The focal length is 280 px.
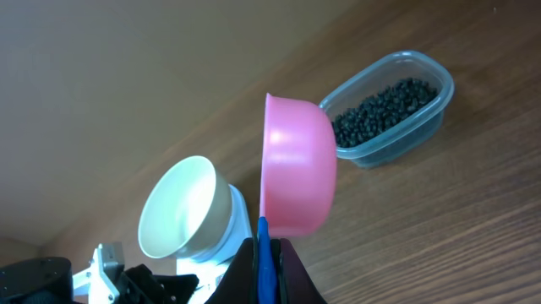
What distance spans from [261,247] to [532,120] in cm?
37.0

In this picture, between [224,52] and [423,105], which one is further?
[224,52]

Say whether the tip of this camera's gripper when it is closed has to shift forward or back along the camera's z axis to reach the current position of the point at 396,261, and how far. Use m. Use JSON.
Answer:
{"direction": "forward", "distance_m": 0.209}

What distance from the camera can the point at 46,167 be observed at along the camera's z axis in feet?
2.35

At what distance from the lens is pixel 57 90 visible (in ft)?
1.93

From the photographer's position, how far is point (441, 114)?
0.33 m

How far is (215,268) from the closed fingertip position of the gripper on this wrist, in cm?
35.6

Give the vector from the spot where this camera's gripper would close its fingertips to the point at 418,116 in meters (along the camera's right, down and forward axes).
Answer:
(0.164, -0.073, 0.200)

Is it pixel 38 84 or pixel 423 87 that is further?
pixel 38 84

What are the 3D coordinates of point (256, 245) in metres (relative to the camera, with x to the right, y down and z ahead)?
(-0.003, 0.029, 0.085)

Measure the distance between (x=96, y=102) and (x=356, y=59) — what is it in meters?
0.57

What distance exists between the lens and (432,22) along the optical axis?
0.46m

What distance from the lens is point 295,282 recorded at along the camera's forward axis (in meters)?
0.06

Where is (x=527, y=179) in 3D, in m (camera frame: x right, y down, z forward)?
(0.263, 0.028, 0.274)

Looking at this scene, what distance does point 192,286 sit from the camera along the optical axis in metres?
0.34

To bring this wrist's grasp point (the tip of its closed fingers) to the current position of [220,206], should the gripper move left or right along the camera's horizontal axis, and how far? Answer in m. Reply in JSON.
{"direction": "left", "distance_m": 0.067}

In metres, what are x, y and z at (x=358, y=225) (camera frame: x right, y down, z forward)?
(0.116, 0.094, 0.347)

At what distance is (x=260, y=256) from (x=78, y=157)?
81.1 cm

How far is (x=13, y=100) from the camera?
22.86 inches

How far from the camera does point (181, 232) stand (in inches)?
18.49

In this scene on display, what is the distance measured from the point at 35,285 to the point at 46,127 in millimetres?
595

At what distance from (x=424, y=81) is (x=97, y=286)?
1.493 ft

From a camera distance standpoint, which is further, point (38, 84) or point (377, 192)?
point (38, 84)

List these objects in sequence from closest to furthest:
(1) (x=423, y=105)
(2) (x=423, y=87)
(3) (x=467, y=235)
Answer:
(3) (x=467, y=235), (1) (x=423, y=105), (2) (x=423, y=87)

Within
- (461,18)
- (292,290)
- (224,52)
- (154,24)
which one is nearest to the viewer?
(292,290)

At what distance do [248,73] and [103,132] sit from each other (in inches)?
15.50

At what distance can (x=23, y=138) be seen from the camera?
0.65 m
